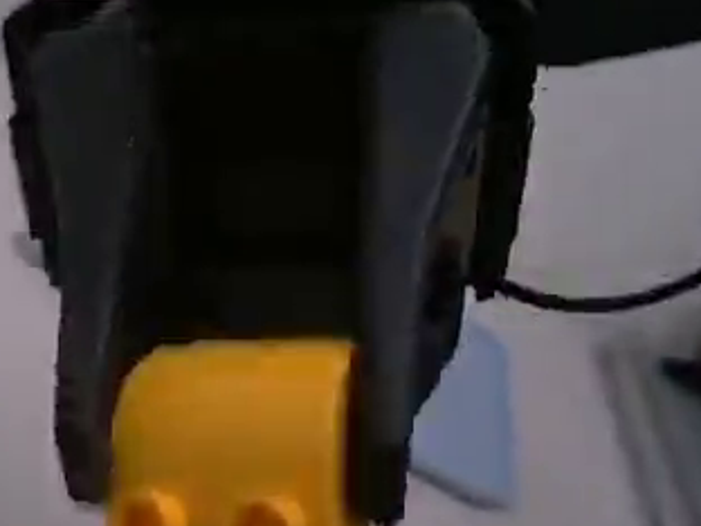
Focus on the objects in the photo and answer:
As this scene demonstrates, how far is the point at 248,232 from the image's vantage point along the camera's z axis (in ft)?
0.57

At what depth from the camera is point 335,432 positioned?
10.8 cm

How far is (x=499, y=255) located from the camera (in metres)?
0.20

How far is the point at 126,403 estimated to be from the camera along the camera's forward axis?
11.4 cm

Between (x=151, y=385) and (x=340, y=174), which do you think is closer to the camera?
(x=151, y=385)

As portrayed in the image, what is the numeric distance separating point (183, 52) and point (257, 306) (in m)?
0.05

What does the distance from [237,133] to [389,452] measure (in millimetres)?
79

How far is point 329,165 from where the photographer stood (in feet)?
0.56

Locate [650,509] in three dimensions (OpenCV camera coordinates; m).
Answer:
(0.233, 0.193, 0.701)

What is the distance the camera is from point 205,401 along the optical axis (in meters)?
0.11

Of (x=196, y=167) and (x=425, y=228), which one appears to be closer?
(x=425, y=228)

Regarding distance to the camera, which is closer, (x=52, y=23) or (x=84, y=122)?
(x=84, y=122)

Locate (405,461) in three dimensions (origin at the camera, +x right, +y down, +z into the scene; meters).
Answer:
(0.007, 0.025, 0.112)

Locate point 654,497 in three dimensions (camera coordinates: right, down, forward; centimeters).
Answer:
(23.8, 18.6, 70.6)

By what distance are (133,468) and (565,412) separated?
2.405 ft

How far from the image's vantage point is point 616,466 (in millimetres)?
767

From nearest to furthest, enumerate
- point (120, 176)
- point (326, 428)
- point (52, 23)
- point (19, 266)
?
point (326, 428), point (120, 176), point (52, 23), point (19, 266)

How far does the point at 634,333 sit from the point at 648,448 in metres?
0.23

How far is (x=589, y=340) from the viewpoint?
3.180 ft

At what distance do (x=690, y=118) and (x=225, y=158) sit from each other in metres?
0.80

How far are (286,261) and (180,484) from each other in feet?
0.24

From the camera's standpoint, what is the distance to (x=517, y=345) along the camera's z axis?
860 millimetres

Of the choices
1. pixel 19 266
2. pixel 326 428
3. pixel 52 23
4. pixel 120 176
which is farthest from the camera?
pixel 19 266
